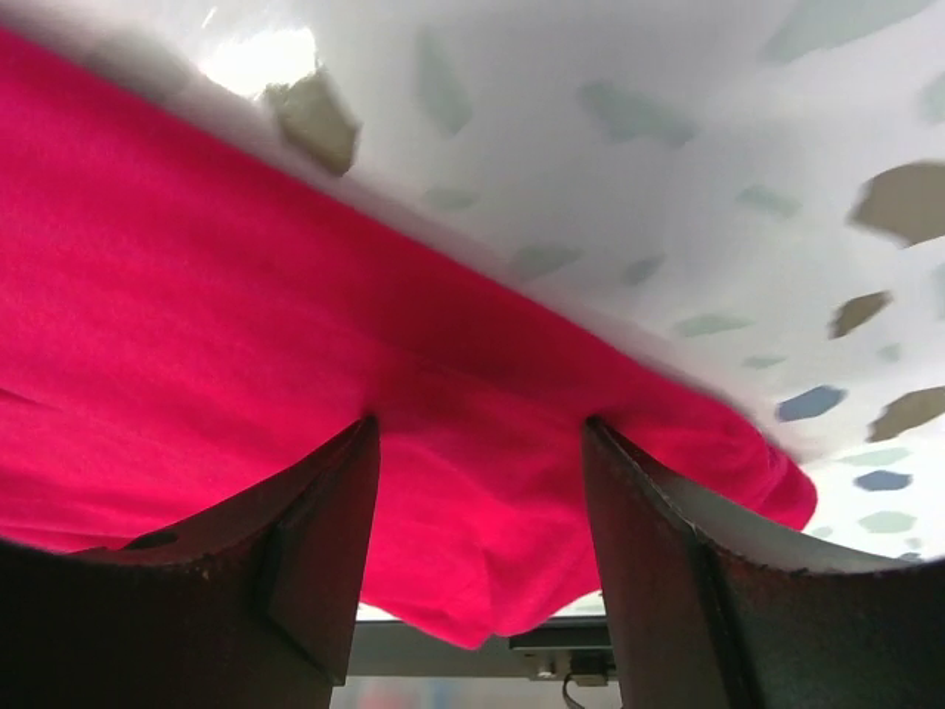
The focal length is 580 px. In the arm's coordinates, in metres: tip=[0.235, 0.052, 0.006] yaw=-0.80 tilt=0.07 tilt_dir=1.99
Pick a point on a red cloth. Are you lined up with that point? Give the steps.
Red cloth: pixel (204, 316)
Where the gripper would land: (478, 433)
Offset right in the picture ≈ -0.057 m
Offset up in the picture ≈ 0.040 m
Picture right, in the arm's axes = (cos(yaw), sin(yaw)) = (cos(-0.80), sin(-0.80)) = (0.697, -0.717)
Picture up, in the arm's axes = (-sin(yaw), cos(yaw)) = (0.717, 0.697)
Move = offset right × picture right + offset up × picture up = -0.057 × (0.697, -0.717) + 0.040 × (0.717, 0.697) = (-0.011, 0.069) m
Goal = tip + move = (0.235, 0.052) + (-0.011, 0.069) = (0.224, 0.121) m
Distance to move = √((-0.011)² + 0.069²) = 0.070 m
Lined up (within 0.02 m)? 0.070 ≥ 0.02, so no
